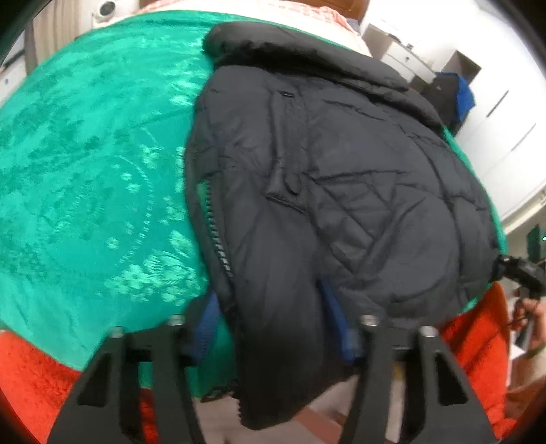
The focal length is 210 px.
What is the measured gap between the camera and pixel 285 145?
5.65 inches

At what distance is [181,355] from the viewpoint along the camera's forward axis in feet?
0.199

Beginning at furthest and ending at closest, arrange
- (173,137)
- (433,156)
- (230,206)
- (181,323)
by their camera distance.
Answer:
(433,156) → (173,137) → (230,206) → (181,323)

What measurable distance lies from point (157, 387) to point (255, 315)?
0.051 meters

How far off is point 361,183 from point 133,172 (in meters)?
0.168

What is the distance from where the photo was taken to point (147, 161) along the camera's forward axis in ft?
0.428

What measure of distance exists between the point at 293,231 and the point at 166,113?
159 mm

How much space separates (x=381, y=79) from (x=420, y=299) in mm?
345

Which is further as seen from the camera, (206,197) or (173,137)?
(173,137)

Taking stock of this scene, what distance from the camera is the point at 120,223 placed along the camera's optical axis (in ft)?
0.347

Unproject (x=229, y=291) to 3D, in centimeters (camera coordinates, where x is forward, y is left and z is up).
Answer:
(9.3, 2.0, -2.9)

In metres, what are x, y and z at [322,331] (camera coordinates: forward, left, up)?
(0.090, -0.024, -0.049)

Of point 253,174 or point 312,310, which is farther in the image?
point 253,174

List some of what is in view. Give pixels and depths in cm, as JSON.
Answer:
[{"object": "jacket", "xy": [307, 204], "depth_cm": 13.0}]

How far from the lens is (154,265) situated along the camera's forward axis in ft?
0.341

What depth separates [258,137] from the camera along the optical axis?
13.9 centimetres

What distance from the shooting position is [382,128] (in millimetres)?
198

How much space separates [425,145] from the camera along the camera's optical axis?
22.5 cm
